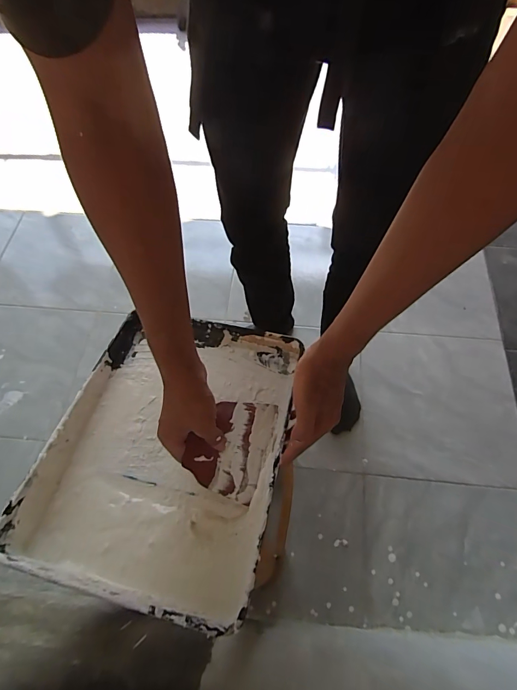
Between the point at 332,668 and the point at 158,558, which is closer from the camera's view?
the point at 158,558

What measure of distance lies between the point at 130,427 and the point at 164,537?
0.478 ft

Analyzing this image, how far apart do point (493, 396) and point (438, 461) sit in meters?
0.230

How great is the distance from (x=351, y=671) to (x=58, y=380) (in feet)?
2.993

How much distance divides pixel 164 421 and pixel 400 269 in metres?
0.287

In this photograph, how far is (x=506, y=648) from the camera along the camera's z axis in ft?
2.301

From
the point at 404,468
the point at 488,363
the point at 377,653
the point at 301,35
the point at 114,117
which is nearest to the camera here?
the point at 114,117

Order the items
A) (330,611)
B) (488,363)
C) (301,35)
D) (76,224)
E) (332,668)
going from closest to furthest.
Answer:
1. (301,35)
2. (332,668)
3. (330,611)
4. (488,363)
5. (76,224)

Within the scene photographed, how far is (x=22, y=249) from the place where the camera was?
1202 millimetres

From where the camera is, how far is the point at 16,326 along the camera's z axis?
42.23 inches

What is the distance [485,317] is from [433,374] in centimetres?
25.3

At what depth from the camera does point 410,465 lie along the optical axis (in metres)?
0.877

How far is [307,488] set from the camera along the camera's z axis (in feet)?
2.886

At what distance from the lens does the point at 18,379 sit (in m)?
0.999

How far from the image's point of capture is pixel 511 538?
0.794 m

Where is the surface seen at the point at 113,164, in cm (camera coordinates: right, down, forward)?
(-11.5, -14.3, 28.7)

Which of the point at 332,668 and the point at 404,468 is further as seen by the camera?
the point at 404,468

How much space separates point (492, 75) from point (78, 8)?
0.821 feet

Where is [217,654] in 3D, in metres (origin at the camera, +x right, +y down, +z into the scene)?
(-0.060, 0.450, 0.527)

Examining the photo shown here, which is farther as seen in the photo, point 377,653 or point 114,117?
point 377,653

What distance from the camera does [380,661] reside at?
563mm

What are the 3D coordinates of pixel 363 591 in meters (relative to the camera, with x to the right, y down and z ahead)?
(0.224, 0.525, 0.771)

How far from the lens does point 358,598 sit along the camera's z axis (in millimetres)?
765
